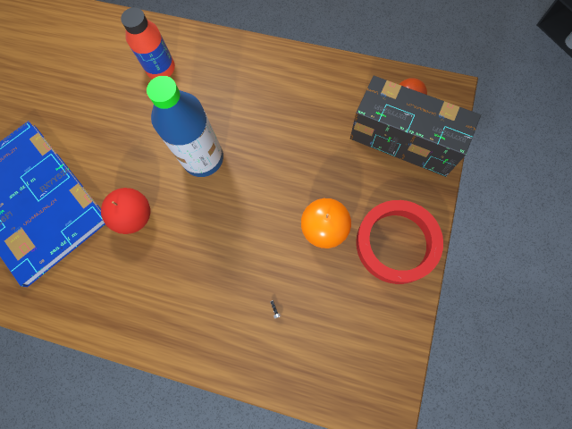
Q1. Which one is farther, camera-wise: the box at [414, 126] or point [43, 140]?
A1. point [43, 140]

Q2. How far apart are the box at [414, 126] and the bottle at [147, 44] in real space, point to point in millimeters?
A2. approx. 362 mm

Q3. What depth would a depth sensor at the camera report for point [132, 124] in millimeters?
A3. approx. 594 mm

